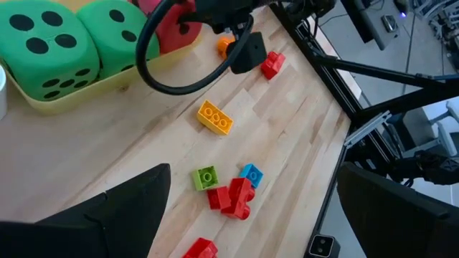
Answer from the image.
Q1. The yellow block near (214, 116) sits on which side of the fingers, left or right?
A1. left

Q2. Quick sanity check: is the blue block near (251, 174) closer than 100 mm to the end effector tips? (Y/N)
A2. N

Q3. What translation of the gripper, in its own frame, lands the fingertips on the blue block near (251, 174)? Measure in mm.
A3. 24 mm right; 154 mm down; 259 mm forward

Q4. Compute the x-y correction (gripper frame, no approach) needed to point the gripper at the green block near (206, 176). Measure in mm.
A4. 50 mm left; 135 mm down

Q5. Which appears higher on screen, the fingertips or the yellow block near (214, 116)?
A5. the yellow block near (214, 116)

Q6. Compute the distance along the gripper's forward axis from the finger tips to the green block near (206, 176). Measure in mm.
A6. roughly 220 mm

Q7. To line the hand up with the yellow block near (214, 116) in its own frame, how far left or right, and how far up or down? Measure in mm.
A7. 41 mm left; 57 mm down

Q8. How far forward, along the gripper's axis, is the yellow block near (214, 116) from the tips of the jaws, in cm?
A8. roughly 28.8 cm

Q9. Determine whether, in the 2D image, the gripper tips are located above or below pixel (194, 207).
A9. above

